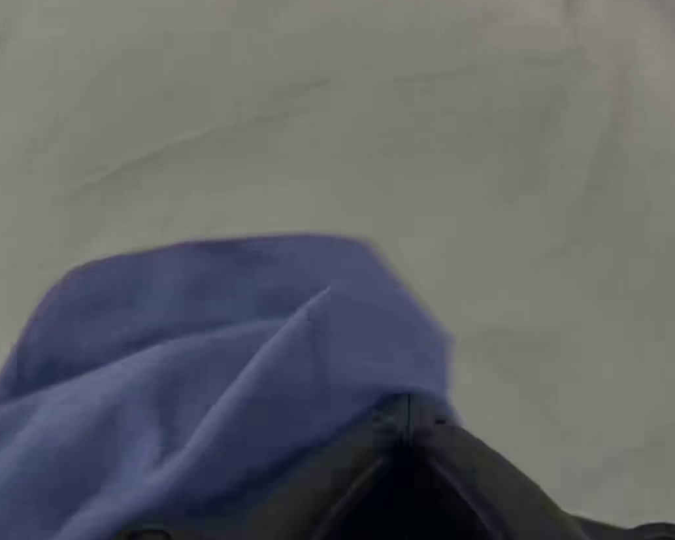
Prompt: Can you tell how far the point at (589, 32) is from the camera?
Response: Somewhere near 22.4 cm.

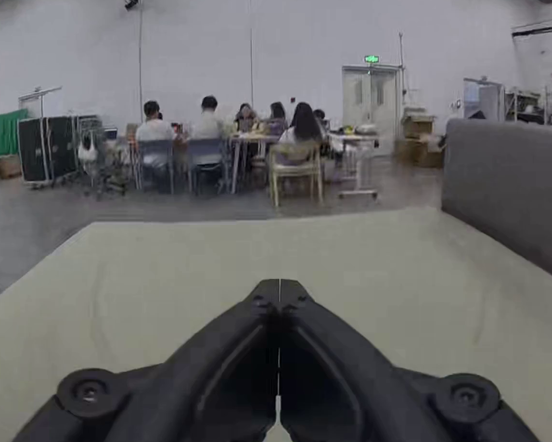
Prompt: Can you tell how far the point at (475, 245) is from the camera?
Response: Somewhere near 97.9 cm.

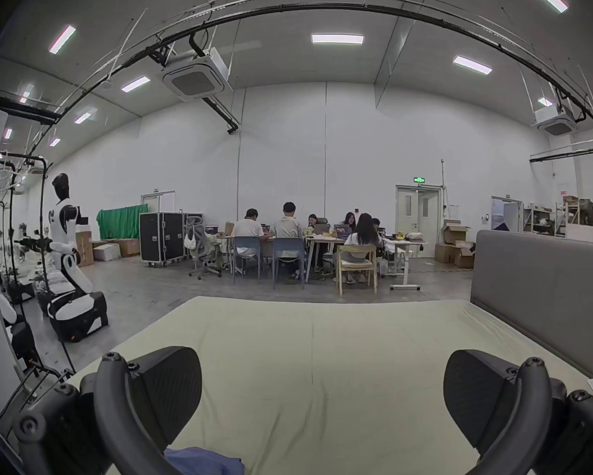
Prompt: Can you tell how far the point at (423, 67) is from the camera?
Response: Somewhere near 416.1 cm.

